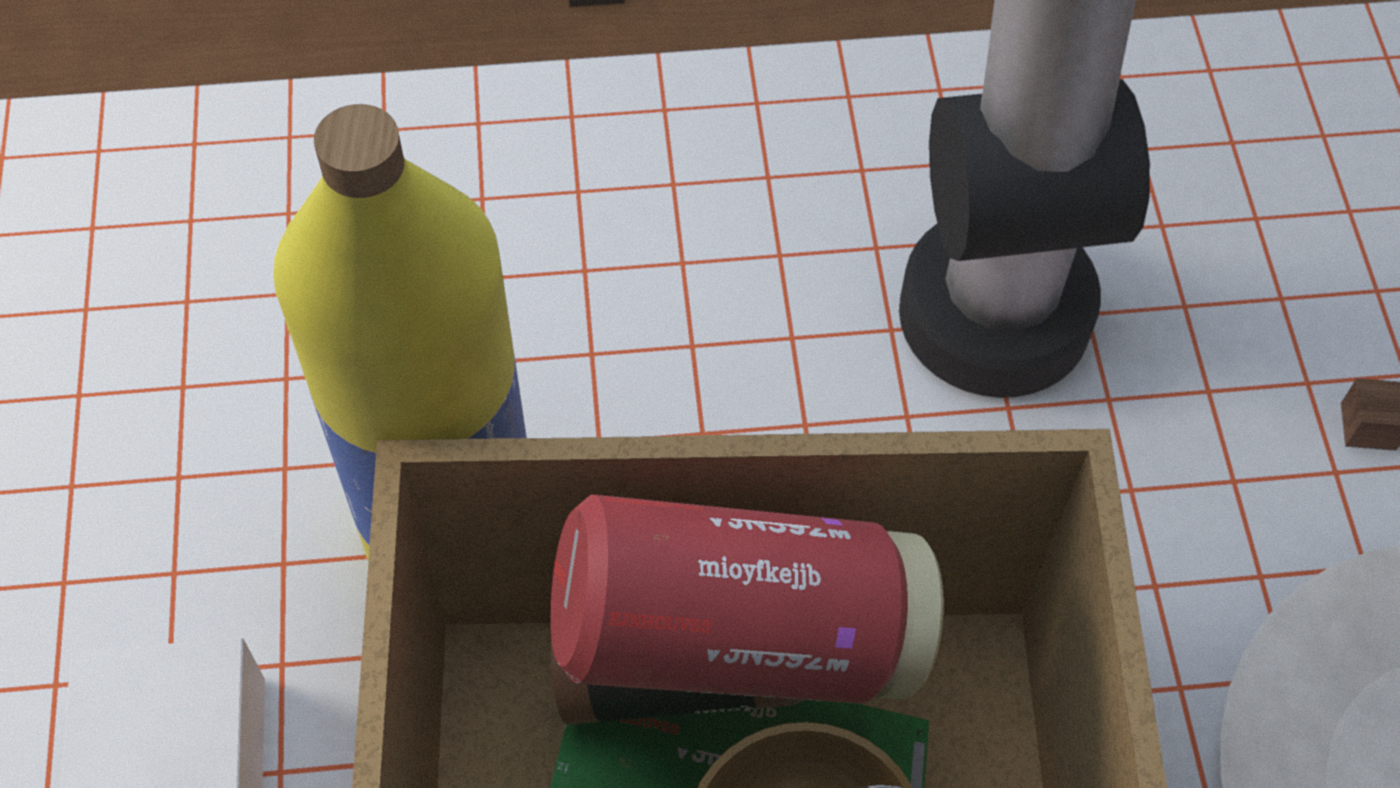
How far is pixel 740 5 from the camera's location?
2068 millimetres

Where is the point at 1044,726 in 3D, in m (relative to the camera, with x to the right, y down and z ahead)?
(0.159, 0.153, 0.836)

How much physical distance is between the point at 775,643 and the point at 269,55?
1.504 m

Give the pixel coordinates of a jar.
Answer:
(743,602)

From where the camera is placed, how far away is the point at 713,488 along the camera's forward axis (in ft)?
2.500

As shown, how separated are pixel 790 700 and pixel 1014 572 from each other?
0.135m

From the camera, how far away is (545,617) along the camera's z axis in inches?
34.44

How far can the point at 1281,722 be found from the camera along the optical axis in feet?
2.787

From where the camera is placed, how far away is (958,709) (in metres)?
0.861

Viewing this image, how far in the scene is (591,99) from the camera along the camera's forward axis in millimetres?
1048

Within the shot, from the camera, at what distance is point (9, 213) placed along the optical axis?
1002mm

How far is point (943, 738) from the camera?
0.853 meters

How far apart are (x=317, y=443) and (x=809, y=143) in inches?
12.77

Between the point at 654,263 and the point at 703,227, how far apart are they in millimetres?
36

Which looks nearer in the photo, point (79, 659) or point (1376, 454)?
point (79, 659)

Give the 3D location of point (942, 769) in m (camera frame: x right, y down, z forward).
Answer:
(0.113, 0.175, 0.846)

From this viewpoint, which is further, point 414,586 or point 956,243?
point 956,243

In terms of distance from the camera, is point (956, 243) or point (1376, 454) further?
point (1376, 454)
